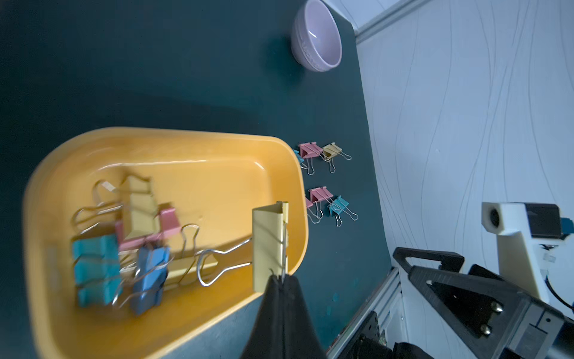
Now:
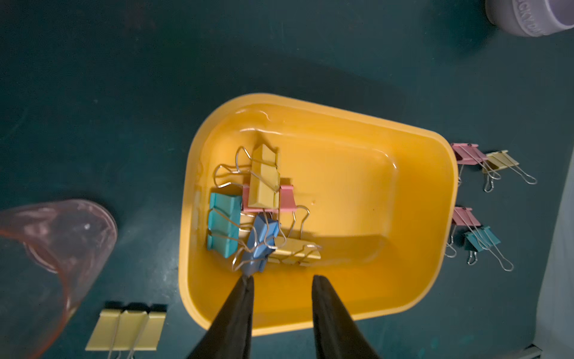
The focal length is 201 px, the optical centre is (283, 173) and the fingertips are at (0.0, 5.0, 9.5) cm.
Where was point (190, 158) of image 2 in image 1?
[26, 212]
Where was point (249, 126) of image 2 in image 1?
[110, 163]
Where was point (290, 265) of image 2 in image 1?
[190, 285]
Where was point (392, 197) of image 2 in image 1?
[268, 194]
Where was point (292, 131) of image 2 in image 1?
[162, 159]
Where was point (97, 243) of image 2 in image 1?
out of view
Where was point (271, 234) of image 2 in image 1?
[161, 260]
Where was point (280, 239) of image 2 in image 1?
[173, 262]
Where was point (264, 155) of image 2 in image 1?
[133, 186]
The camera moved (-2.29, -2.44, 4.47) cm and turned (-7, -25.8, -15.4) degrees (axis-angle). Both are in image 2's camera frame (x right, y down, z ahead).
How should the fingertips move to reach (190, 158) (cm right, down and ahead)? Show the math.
Same point in image 1: (26, 212)
Lens distortion: small, but non-square pixels can throw off triangulation
Depth by eye ≈ 12.4 cm
Right of the camera = (x - centre x) × depth / focal length = (190 - 283) × 12.4 / 201 = -5.7 cm
Down from the camera = (y - centre y) × depth / focal length = (158 - 173) × 12.4 / 201 = -0.9 cm
From the fingertips = (right, down, depth) - fingertips = (-5.7, -0.9, 12.4) - (0.0, 5.0, 9.5) = (-5.7, -5.9, 2.9) cm
Between the fingers? no
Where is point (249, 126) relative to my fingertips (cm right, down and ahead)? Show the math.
Same point in image 1: (110, 163)
Lens distortion: small
Without the rotation = (110, 163) rotated by (7, 25.8, 15.4) degrees = (236, 117)
Parallax in x = 236 - 249 = -13 px
Pixels from centre = 236 - 283 = -47 px
Depth = (focal length × move right - pixels from centre × move ahead) / parallax = (201 × (-2.29) - (-47) × 4.47) / (-13) = (-460.29 - (-210.09)) / (-13) = -250.2 / (-13) = 19.2 cm
Right of the camera ≈ -3.3 cm
Down from the camera ≈ -4.2 cm
From the fingertips = (right, down, depth) - fingertips = (-3.3, -4.2, 19.2) - (0.0, 5.0, 9.5) = (-3.3, -9.2, 9.7) cm
Between the fingers? no
